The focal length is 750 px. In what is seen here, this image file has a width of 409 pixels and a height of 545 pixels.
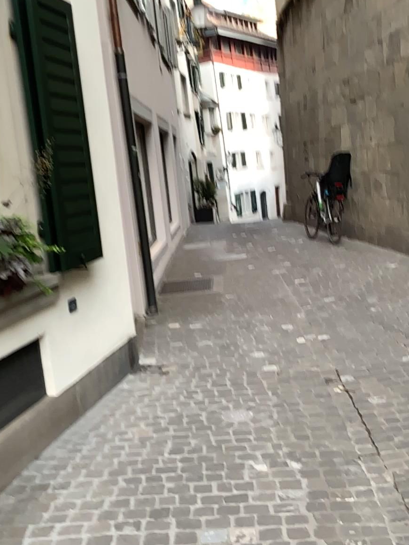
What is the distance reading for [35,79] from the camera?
13.3ft

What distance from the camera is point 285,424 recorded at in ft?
13.4

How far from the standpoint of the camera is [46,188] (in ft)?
13.4

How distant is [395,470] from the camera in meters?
3.40

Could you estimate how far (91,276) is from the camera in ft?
15.8

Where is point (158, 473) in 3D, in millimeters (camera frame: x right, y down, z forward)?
(-215, 951, 3537)

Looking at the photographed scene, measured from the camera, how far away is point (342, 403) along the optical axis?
4.34m

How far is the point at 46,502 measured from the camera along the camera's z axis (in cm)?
330

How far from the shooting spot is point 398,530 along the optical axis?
9.45ft

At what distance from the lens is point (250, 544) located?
285cm

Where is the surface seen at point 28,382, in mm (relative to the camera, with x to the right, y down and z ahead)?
(-918, 575, 3944)
